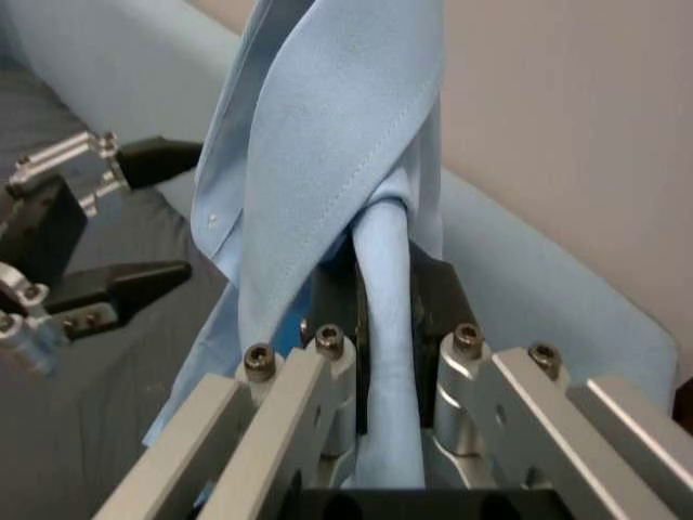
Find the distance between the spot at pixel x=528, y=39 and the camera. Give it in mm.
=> 484 mm
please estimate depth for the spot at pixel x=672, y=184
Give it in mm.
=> 461 mm
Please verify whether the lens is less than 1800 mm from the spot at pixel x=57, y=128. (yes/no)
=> yes
